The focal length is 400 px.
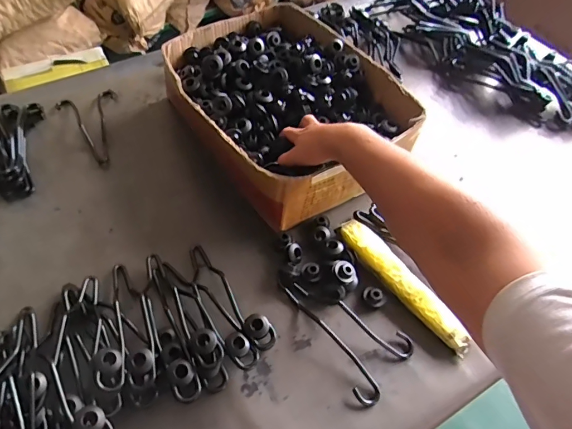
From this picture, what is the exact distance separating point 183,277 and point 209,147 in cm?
29.5

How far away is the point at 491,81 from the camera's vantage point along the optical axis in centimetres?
98.1

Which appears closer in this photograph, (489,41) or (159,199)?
(159,199)

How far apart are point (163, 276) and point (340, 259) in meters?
0.27

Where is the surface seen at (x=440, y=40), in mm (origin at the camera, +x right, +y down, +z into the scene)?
(343, -395, 1002)

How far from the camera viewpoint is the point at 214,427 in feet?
1.59

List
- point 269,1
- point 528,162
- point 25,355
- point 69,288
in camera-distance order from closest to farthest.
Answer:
point 25,355
point 69,288
point 528,162
point 269,1

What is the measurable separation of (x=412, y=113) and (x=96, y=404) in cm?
64.0

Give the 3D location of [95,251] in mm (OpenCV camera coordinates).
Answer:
(-301, 59, 599)

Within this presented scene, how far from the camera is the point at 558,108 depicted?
3.150 ft

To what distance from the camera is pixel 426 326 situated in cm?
61.6

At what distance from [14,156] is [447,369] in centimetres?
74.9

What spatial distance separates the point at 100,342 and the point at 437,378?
0.46 meters

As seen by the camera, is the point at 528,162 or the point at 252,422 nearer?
the point at 252,422

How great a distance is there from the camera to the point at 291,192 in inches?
23.87

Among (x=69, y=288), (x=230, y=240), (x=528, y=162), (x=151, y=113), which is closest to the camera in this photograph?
(x=69, y=288)

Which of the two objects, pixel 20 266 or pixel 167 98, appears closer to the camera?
pixel 20 266

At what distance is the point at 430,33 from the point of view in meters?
0.99

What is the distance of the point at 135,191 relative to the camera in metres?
0.70

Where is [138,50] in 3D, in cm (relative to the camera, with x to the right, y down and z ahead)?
(-65.9, -71.7, 175.3)

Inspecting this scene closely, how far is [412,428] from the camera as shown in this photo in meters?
0.54

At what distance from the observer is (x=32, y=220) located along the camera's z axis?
0.62 metres

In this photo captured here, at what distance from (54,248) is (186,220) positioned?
0.698 ft
